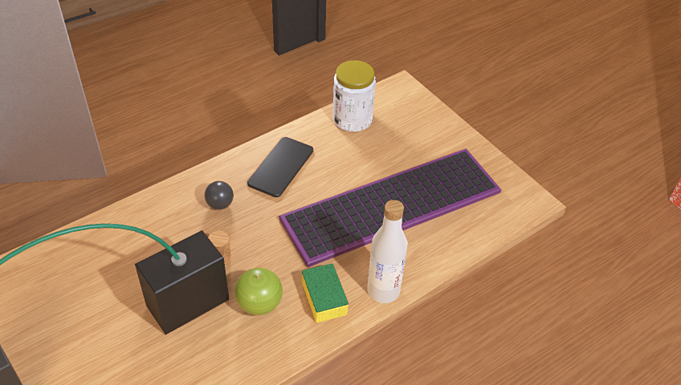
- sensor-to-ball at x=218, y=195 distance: 149 centimetres.
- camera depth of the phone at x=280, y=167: 160 centimetres.
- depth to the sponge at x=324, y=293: 136 centimetres.
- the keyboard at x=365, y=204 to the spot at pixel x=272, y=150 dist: 25 centimetres.
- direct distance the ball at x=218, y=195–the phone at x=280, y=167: 17 centimetres.
